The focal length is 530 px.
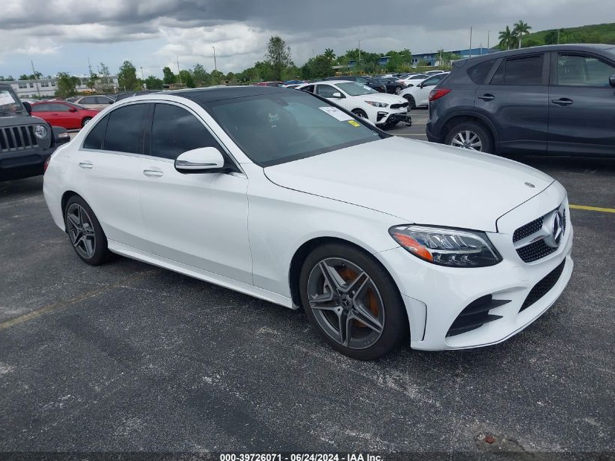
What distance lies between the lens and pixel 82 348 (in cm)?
355

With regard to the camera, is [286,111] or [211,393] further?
[286,111]

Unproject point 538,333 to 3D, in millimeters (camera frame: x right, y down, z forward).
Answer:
(1440, 645, 3317)

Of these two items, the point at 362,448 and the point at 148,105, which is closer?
the point at 362,448

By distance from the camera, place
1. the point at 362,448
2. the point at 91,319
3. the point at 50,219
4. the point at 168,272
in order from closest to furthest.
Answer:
the point at 362,448 → the point at 91,319 → the point at 168,272 → the point at 50,219

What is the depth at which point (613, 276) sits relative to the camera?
408 centimetres

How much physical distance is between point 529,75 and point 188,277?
18.2 feet

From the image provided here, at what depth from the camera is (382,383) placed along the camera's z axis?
2.94 meters

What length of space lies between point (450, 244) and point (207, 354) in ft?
5.53

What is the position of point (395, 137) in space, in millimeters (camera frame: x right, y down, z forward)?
(744, -785, 4479)

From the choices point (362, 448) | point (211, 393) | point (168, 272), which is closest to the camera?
point (362, 448)

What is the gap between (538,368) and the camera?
2957mm

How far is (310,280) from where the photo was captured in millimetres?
3172

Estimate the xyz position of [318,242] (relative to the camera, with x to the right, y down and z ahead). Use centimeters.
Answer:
(6, 7, 309)

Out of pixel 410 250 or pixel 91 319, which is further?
pixel 91 319

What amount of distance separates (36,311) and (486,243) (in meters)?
3.46

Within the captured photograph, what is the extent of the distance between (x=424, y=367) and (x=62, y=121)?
21.9m

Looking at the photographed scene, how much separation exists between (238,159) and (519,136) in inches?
204

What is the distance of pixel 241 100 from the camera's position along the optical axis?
4078 mm

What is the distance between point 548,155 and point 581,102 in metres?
0.80

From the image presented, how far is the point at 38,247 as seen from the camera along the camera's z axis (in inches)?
232

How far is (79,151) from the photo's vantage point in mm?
4957

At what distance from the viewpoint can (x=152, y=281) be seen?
4.67 m
